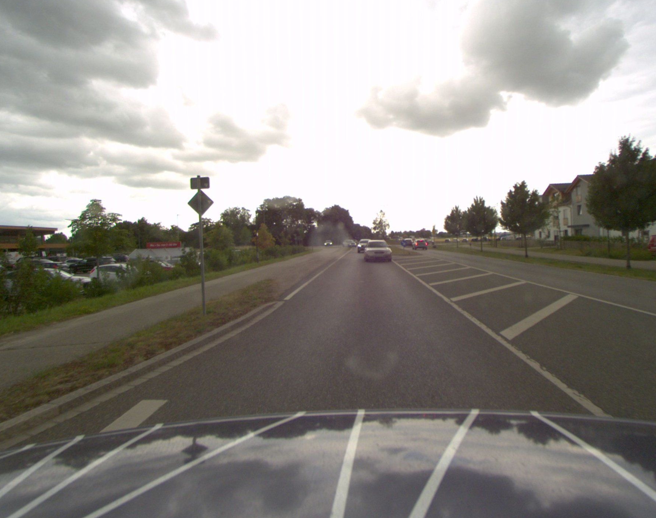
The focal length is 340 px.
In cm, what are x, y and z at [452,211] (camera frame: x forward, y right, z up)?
(5139, 1994, 748)

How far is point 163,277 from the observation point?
19608mm

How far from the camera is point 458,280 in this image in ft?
40.6

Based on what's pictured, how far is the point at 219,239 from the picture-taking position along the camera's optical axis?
105 ft

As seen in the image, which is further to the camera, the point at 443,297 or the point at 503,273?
the point at 503,273

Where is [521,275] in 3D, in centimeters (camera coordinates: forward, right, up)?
(1349, 823, -69)

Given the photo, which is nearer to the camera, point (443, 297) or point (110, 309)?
point (443, 297)

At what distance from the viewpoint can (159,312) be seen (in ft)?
32.1

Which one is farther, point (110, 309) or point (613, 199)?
point (613, 199)

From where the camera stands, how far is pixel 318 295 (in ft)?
33.1

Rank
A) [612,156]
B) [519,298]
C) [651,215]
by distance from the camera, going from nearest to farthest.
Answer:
[519,298]
[651,215]
[612,156]

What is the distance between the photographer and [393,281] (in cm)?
1255

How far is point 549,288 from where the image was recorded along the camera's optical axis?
9.89 m

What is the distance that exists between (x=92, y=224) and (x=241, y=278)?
7330mm

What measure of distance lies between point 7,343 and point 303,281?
825 centimetres

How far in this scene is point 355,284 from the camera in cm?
1204

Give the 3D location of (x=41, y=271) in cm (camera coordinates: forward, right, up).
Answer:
(1406, -1075, -45)

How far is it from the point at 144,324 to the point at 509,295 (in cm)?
916

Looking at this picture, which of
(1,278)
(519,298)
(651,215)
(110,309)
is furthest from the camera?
(651,215)

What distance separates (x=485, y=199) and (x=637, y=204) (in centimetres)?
2560

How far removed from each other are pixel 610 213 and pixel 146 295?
70.6 ft

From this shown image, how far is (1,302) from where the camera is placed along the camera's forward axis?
11053 mm

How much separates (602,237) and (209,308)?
129 ft
